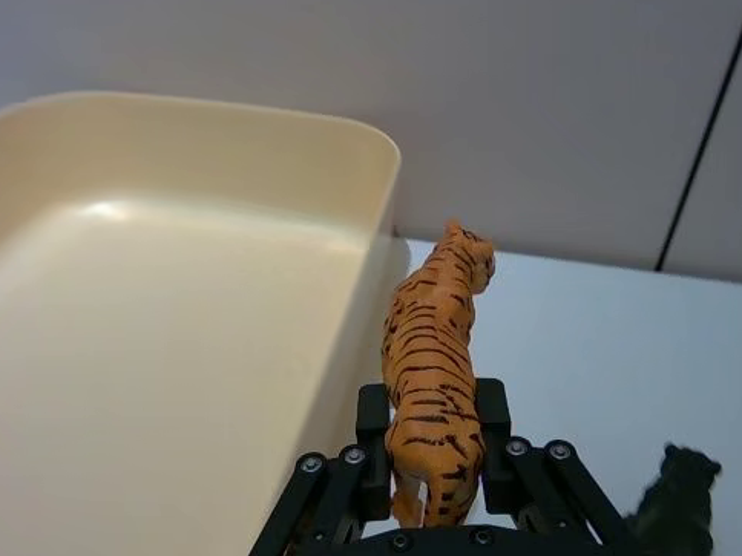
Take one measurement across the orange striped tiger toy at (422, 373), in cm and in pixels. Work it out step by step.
True span ≈ 2.4 cm
Opposite edges: (382, 371), (472, 376)
Span in pixels = sqrt((472 - 382)^2 + (376 - 371)^2) = 90 px
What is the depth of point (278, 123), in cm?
37.9
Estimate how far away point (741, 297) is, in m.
0.381
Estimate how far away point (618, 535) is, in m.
0.129
